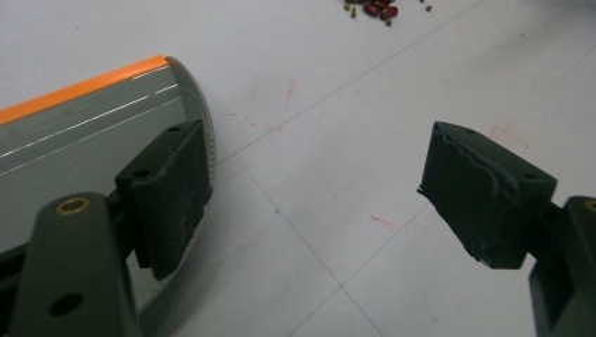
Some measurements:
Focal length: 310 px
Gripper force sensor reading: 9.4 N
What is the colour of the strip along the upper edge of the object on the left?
Orange
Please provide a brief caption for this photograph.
Gripper jaws above a pale, marked surface
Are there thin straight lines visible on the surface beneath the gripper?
Yes, there are.
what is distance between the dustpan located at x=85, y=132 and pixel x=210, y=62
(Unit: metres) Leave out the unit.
0.087
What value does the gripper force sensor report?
9.4 N
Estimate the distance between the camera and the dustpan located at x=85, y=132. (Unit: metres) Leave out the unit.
0.171
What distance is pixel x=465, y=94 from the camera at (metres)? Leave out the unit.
0.214
